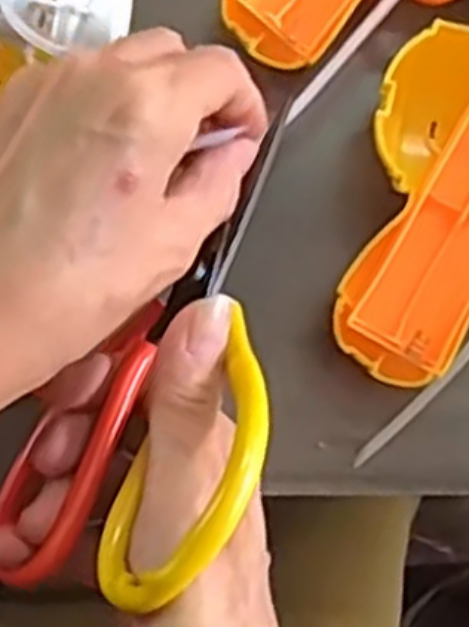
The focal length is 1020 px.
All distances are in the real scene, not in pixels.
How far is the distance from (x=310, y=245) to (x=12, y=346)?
0.460 feet

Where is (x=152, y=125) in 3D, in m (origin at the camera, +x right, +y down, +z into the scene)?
(-0.022, -0.050, 0.270)

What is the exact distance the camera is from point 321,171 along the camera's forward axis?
1.238 ft

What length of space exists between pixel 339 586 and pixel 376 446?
0.17 m

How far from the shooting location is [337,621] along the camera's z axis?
49.0cm

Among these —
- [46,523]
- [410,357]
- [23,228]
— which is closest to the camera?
[23,228]

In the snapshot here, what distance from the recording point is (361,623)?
50.6 cm

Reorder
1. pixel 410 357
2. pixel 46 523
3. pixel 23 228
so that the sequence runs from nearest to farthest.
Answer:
1. pixel 23 228
2. pixel 46 523
3. pixel 410 357

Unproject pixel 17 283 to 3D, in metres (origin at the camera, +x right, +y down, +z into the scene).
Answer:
(-0.056, -0.008, 0.260)

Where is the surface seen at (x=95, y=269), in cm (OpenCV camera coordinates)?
(-3.7, -1.2, 26.8)

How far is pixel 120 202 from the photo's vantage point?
0.27 meters

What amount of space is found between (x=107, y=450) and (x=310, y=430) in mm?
79

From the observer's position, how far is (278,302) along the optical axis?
36.5 cm

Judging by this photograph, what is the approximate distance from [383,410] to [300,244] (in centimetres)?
6.6

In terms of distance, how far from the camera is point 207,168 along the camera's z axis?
31.3cm

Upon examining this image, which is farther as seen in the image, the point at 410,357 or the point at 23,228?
the point at 410,357

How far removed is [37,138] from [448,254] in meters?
0.15

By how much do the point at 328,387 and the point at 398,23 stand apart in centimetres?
13.4

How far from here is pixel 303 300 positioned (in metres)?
0.36

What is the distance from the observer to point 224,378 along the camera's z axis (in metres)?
0.28

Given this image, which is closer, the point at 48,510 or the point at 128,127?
the point at 128,127

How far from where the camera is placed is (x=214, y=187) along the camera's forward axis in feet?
1.02
